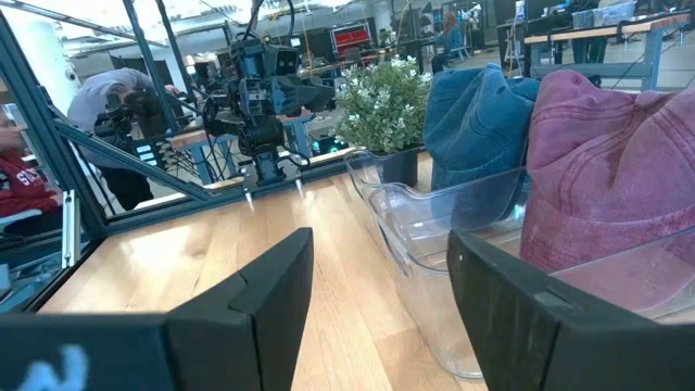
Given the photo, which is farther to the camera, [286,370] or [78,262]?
[78,262]

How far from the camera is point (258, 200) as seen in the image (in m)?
0.72

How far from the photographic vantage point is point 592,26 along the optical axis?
3173 millimetres

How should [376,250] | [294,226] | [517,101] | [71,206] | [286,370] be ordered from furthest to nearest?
1. [71,206]
2. [294,226]
3. [376,250]
4. [517,101]
5. [286,370]

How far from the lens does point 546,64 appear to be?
11.778 feet

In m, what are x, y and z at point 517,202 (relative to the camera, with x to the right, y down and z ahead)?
(0.205, 0.010, 0.417)

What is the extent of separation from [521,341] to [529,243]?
12.47 inches

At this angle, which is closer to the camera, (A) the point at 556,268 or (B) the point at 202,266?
(A) the point at 556,268

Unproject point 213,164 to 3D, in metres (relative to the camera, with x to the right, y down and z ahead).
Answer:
(-0.808, -0.182, 2.125)

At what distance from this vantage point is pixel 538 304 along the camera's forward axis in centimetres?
6.3

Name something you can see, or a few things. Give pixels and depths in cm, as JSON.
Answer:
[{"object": "maroon hat", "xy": [619, 173], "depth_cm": 27.1}, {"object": "blue hat", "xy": [477, 120], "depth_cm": 36.7}]

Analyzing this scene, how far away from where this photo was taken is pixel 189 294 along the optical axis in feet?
1.47

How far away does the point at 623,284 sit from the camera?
263 millimetres

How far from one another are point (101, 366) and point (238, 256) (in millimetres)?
504

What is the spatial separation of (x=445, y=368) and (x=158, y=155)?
7.151 feet

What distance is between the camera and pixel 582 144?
0.31m

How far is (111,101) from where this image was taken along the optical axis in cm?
195.3

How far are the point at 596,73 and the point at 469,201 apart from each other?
3.71 metres
